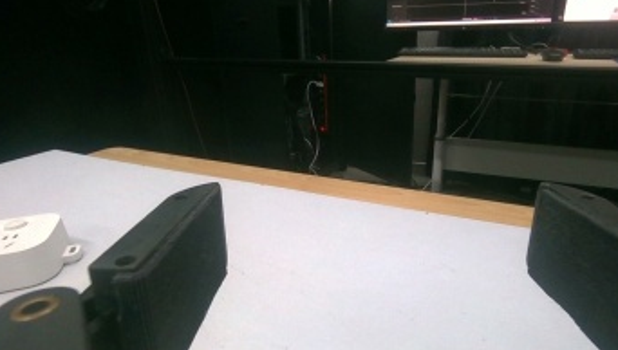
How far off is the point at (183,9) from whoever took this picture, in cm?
150.5 centimetres

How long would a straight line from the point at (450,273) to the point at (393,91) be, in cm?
185.6 centimetres

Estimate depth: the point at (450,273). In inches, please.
12.3 inches

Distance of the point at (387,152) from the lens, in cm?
219.2 centimetres

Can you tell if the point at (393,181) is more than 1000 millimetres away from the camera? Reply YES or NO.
YES

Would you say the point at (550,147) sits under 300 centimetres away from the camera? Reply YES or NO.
YES

